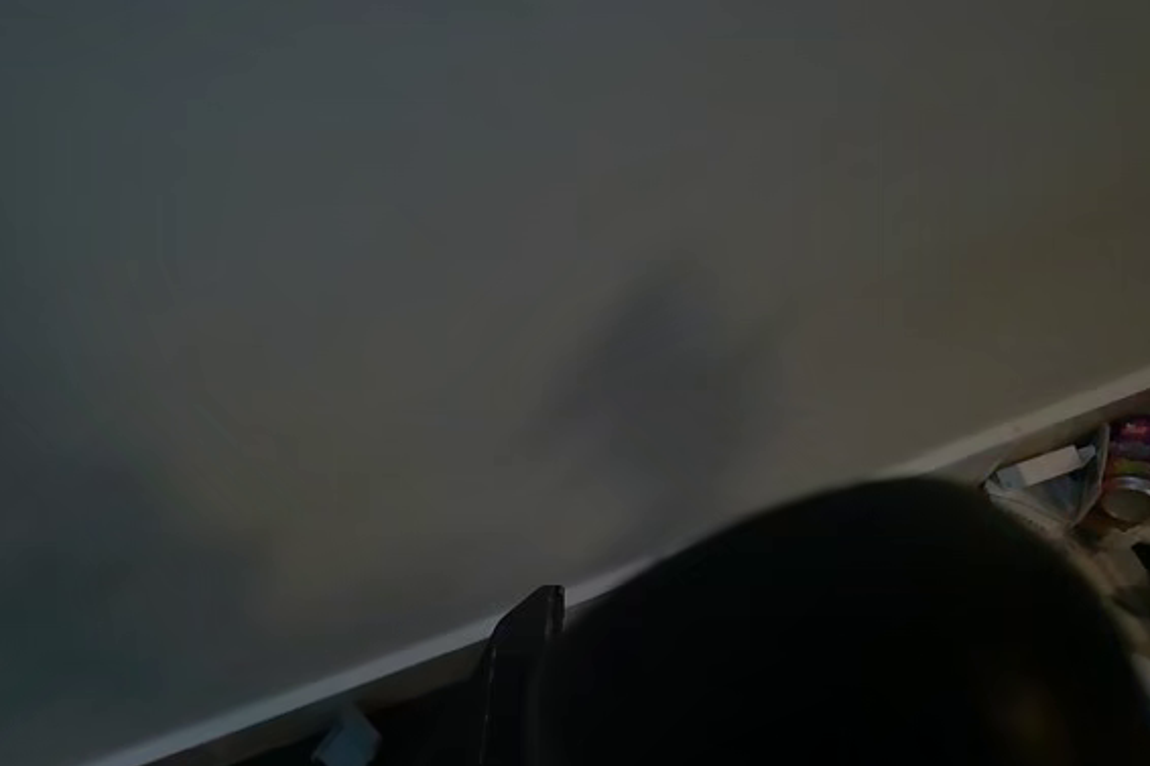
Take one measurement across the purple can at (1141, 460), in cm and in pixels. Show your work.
True span ≈ 9.9 cm
Edge pixels: (1133, 523), (1147, 414)
Span in pixels = √((1147 − 1133)² + (523 − 414)²) = 110 px
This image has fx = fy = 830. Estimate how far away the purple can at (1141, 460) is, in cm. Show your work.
Distance = focal length × true span / span in pixels = 830 × 9.9 / 110 = 74.7 cm
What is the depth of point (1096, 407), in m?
0.698
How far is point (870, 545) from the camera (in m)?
0.083
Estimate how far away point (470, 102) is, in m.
0.258
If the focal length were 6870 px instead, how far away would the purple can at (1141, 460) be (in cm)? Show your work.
Distance = focal length × true span / span in pixels = 6870 × 9.9 / 110 = 618.3 cm
